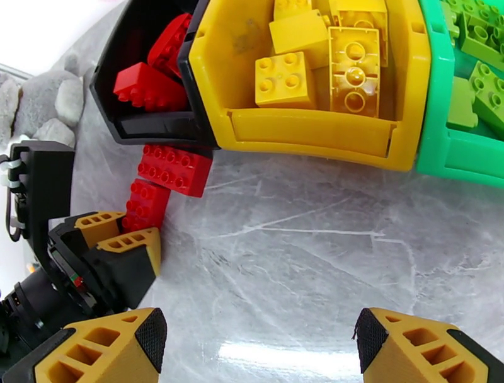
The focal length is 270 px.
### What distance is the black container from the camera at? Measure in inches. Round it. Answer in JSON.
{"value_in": 8}

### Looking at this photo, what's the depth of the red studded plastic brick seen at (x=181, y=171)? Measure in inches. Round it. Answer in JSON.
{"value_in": 8}

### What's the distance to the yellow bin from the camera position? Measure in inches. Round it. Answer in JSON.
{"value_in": 6}

